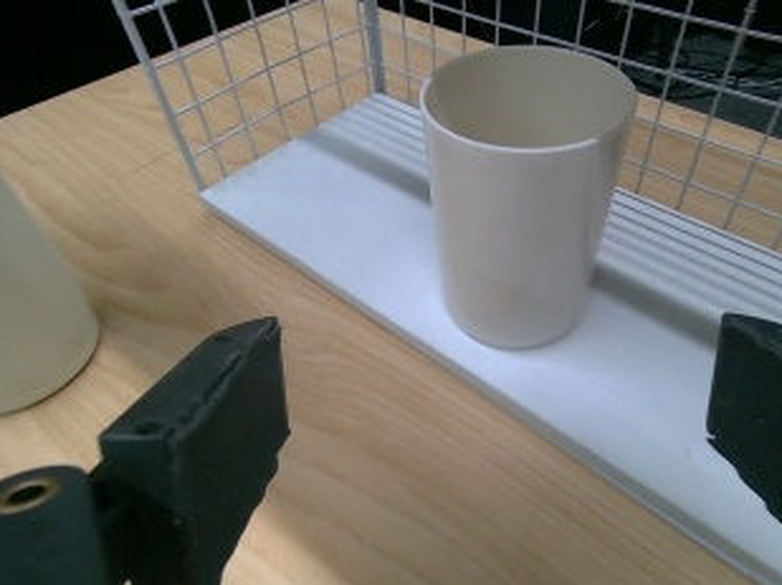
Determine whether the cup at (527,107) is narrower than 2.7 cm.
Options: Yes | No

No

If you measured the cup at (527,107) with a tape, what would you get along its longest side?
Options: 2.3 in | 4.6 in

4.6 in

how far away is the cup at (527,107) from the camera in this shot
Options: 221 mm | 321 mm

221 mm

